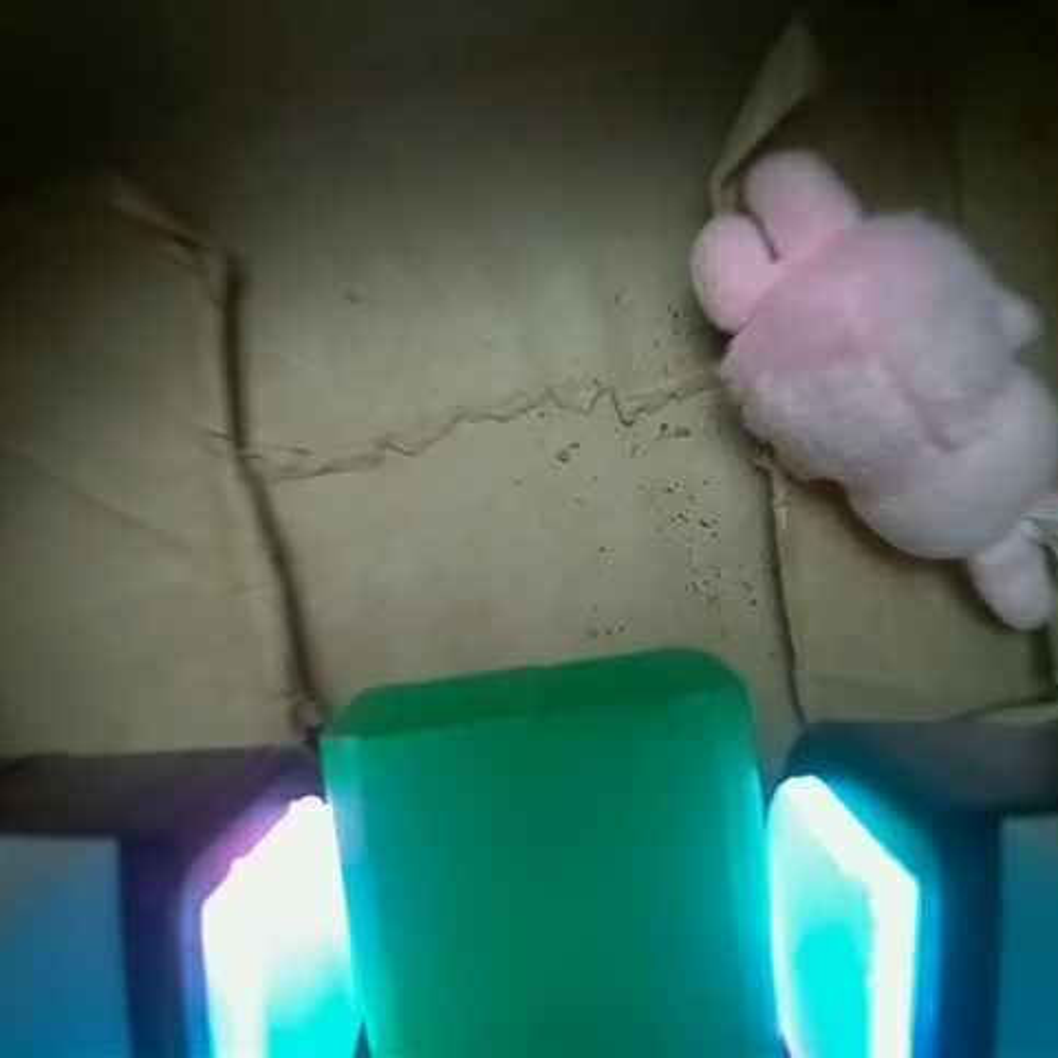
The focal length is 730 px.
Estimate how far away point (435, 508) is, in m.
0.160
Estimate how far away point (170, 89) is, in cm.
15.1
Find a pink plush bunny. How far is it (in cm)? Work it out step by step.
Location: (884, 386)
Edges: (849, 502), (1032, 311)
Span in the image = sqrt((1032 - 849)**2 + (502 - 311)**2) = 265 px
Actual span ~ 4.6 cm
Depth = focal length * actual span / span in the image = 730 * 4.6 / 265 = 12.7 cm
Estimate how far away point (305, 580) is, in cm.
15.7
